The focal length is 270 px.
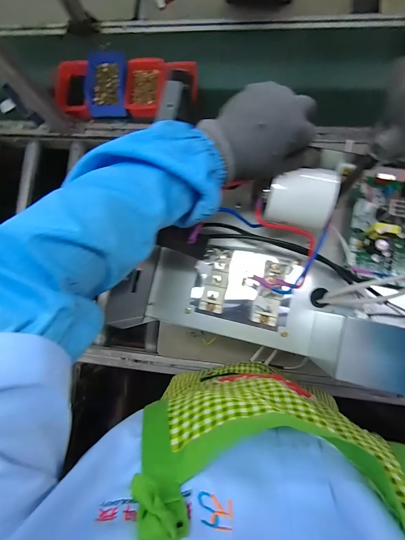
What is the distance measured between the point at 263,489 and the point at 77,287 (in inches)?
7.86

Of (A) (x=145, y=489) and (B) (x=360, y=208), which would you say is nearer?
(A) (x=145, y=489)

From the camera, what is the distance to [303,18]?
84.7cm

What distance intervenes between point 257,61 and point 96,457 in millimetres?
1289

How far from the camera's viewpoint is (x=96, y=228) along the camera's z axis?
0.206 meters

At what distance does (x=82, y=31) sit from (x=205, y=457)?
117.9cm

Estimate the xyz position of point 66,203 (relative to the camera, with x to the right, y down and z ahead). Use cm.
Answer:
(-10.3, -5.1, 20.7)

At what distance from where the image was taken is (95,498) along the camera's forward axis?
163 mm

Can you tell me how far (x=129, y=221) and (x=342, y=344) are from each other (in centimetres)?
25.8

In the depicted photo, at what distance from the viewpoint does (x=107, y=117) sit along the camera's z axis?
80.0 centimetres

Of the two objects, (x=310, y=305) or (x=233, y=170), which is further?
(x=310, y=305)

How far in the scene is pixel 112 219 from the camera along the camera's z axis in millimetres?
213

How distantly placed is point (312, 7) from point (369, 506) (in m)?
1.161

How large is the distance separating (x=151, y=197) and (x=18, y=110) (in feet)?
2.982

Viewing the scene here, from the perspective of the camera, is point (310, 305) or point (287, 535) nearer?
point (287, 535)

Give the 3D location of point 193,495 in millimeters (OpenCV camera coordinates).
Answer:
(-6, 137, 166)

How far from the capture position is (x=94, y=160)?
0.240m

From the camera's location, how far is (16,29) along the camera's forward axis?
2.855 feet

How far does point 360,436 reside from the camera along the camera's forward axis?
24.1cm

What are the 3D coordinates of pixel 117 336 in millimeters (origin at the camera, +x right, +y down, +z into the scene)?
(-407, 318, 1304)

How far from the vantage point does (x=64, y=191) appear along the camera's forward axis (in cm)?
21.6

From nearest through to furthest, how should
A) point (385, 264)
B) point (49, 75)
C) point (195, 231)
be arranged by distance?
point (195, 231)
point (385, 264)
point (49, 75)

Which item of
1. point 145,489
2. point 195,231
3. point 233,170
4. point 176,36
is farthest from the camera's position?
point 176,36
